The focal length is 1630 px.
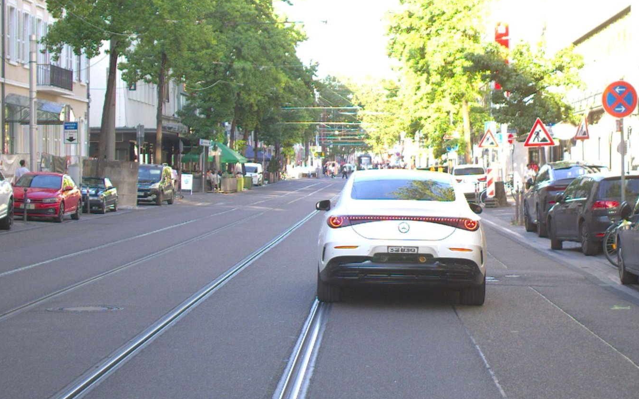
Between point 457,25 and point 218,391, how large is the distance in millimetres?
68712

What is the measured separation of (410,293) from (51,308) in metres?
3.85

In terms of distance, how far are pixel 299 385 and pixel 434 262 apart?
5216 mm

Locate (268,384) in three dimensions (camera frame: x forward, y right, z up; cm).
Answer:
(1138, -36, -127)

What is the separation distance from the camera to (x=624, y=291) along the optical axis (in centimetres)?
2052

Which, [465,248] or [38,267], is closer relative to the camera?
[465,248]

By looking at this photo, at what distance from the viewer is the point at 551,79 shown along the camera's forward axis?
4456 cm

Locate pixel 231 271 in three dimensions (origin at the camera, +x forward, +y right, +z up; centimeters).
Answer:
(2322, -124, -101)

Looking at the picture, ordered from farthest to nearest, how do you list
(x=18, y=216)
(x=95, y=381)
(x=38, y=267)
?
(x=18, y=216)
(x=38, y=267)
(x=95, y=381)

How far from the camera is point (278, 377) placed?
38.6 feet

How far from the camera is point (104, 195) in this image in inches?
2224

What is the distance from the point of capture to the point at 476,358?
13038mm

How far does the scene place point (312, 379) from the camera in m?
11.8

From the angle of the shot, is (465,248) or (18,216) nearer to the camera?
(465,248)

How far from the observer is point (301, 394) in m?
11.2

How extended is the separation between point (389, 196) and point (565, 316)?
2211 mm

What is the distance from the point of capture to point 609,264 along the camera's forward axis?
2542 cm

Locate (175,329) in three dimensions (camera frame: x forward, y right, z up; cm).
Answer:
(1546, -136, -122)

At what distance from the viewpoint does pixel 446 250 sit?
54.0 feet

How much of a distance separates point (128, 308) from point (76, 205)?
1251 inches

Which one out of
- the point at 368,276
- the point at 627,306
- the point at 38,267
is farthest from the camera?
the point at 38,267

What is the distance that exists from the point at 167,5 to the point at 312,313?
1744 inches
